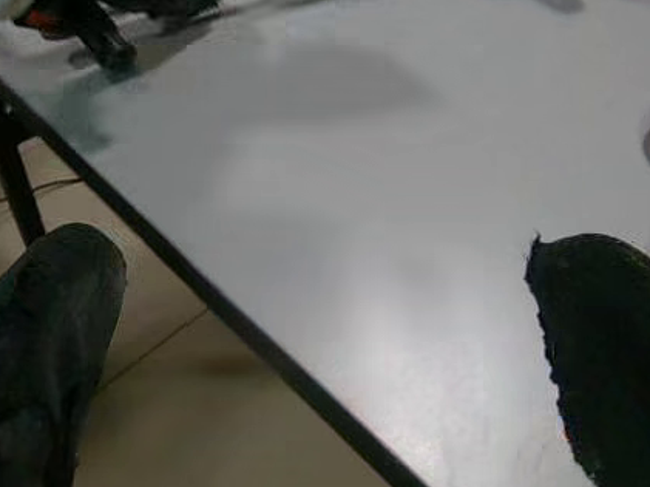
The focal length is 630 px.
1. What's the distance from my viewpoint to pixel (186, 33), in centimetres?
29.8 centimetres
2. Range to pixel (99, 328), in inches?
3.4 inches
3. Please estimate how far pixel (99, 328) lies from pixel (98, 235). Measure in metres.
0.014 metres
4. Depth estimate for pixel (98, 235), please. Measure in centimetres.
9.1 centimetres
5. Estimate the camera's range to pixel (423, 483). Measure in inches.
6.9 inches
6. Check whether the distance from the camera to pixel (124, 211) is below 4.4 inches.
no
